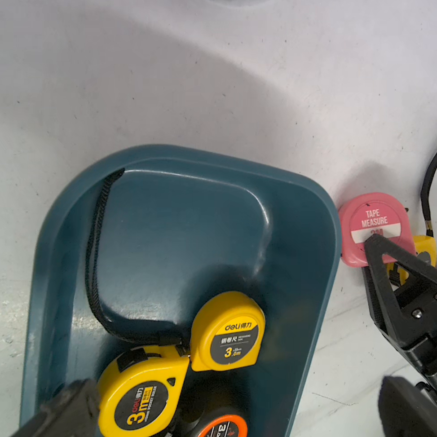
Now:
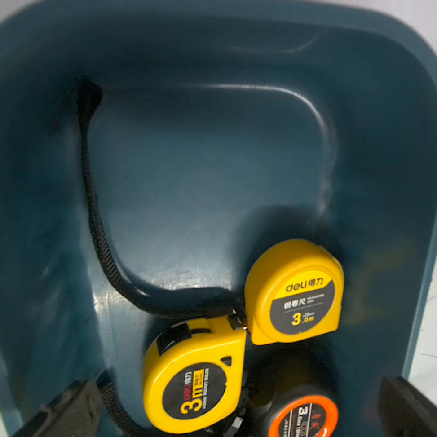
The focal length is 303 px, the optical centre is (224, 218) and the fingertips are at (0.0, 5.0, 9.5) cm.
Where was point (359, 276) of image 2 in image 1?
[275, 325]
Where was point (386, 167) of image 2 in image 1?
[300, 252]
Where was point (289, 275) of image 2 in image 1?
[229, 317]
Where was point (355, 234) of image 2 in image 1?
[276, 293]
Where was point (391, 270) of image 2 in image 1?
[296, 323]
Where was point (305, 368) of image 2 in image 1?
[227, 393]
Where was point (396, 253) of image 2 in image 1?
[301, 311]
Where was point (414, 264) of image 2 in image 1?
[309, 319]
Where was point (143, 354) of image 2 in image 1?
[100, 371]
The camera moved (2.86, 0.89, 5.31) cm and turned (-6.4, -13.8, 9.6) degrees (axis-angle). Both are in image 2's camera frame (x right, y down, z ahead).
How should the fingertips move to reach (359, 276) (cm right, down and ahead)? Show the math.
Match in image 1: (275, 325)
Lens distortion: small
Without the rotation = (275, 325) rotated by (6.4, 13.8, -9.6) degrees = (367, 278)
Parallax in x = 367 - 359 = 8 px, too small to triangulate
Estimated depth ≈ 16.4 cm
Right of the camera = (x - centre x) · depth / focal length = (359 - 224) · 16.4 / 303 = 7.3 cm
Down from the camera = (y - centre y) · depth / focal length = (276 - 218) · 16.4 / 303 = 3.1 cm
From the fingertips = (right, down, depth) - fingertips = (7.3, 3.1, 16.4) - (0.0, 5.0, 9.5) = (7.3, -1.9, 6.9) cm
Is that point where the fingertips would close? no
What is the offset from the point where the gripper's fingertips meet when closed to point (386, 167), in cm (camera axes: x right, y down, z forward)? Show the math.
Match in image 1: (300, 252)
Lens distortion: small, but non-square pixels can throw off triangulation
Estimated depth ≈ 14.1 cm
Right of the camera ≈ 7.5 cm
Down from the camera ≈ -2.2 cm
From the fingertips = (right, down, depth) - fingertips = (7.5, -2.2, 14.1) - (0.0, 5.0, 9.5) = (7.5, -7.2, 4.6) cm
Is that point where the fingertips would close? no
